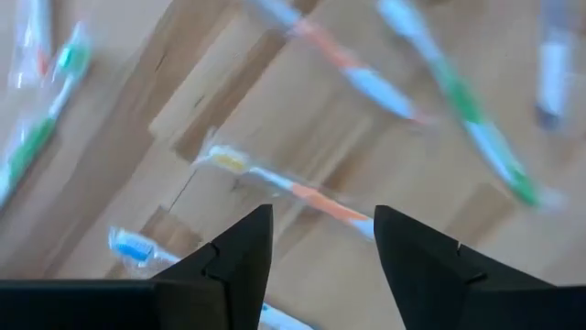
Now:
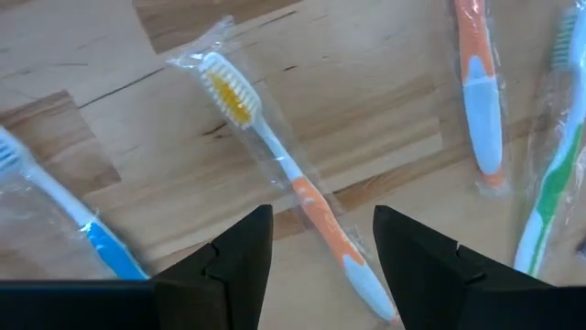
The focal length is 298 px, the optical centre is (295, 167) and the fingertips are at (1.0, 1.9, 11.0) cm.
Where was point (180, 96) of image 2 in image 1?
[209, 177]
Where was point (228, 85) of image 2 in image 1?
[226, 157]
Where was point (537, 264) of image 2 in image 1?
[516, 170]
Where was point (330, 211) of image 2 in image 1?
[326, 196]
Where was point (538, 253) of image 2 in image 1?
[510, 160]
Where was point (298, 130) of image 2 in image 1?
[278, 159]
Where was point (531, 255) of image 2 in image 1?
[504, 166]
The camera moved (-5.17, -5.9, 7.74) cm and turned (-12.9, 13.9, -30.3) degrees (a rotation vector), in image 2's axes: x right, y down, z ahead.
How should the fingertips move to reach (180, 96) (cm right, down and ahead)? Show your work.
Same point in image 1: (209, 177)
Lens distortion: small
Without the rotation = (209, 177) rotated by (12.9, -13.9, 30.3) degrees = (148, 37)
Shift in y = 37 - 96 = -59 px
Pixels from centre = 37 - 167 = -130 px
Depth = (focal length * move down - pixels from centre * move ahead) / shift = (298 * (-5.9) - (-130) * 7.74) / (-59) = (-1758.2 - (-1006.2)) / (-59) = -752 / (-59) = 12.7 cm
Right of the camera = (x - centre x) * depth / focal length = (180 - 295) * 12.7 / 298 = -4.9 cm
Down from the camera = (y - centre y) * depth / focal length = (96 - 167) * 12.7 / 298 = -3.0 cm
From the fingertips = (right, down, depth) - fingertips = (-4.9, -3.0, 12.7) - (1.0, 1.9, 11.0) = (-5.9, -4.9, 1.7) cm
Would closing now pinch that exact spot? no
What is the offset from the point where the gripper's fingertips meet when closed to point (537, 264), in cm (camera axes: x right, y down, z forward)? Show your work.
Same point in image 1: (516, 170)
Lens distortion: small
Without the rotation = (516, 170) rotated by (12.9, -13.9, 30.3) degrees = (409, 188)
Shift in x = 409 - 537 = -128 px
Pixels from centre = 409 - 295 = 114 px
Depth = (focal length * move right - pixels from centre * move ahead) / shift = (298 * (-5.17) - 114 * 7.74) / (-128) = (-1540.66 - 882.36) / (-128) = -2423.02 / (-128) = 18.9 cm
Right of the camera ≈ 15.6 cm
Down from the camera ≈ 6.3 cm
From the fingertips = (right, down, depth) - fingertips = (15.6, 6.3, 18.9) - (1.0, 1.9, 11.0) = (14.6, 4.4, 7.9) cm
Would closing now pinch that exact spot? no
